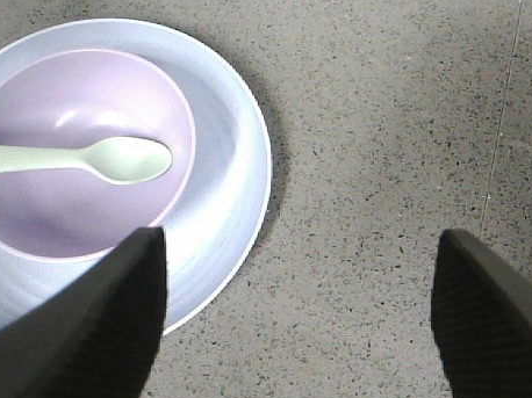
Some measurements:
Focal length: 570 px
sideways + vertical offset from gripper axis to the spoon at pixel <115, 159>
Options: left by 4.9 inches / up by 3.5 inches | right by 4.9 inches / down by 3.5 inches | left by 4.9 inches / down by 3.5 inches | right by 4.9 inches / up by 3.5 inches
left by 4.9 inches / down by 3.5 inches

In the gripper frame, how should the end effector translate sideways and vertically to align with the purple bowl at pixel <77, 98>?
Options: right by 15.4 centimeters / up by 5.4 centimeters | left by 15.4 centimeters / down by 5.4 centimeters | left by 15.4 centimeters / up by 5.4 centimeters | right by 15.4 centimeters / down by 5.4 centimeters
left by 15.4 centimeters / down by 5.4 centimeters

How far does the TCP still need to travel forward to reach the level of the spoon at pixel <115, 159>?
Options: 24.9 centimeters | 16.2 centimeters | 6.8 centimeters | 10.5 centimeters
24.9 centimeters

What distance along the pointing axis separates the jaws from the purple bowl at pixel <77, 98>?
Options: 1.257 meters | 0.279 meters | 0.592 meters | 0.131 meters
0.279 meters

